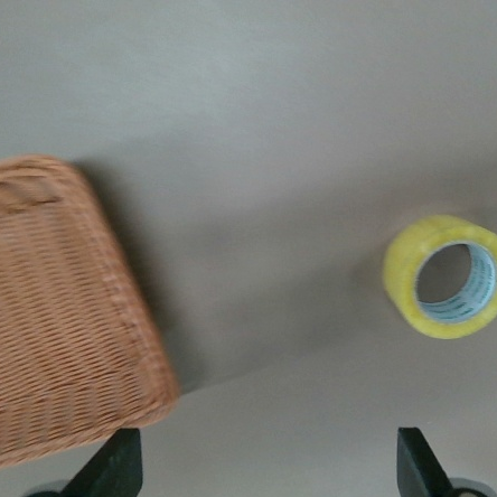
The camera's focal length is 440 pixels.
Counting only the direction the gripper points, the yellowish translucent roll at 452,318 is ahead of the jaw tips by 10 inches.
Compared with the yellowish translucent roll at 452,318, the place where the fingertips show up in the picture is lower.
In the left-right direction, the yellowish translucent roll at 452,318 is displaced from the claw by 6 inches right.
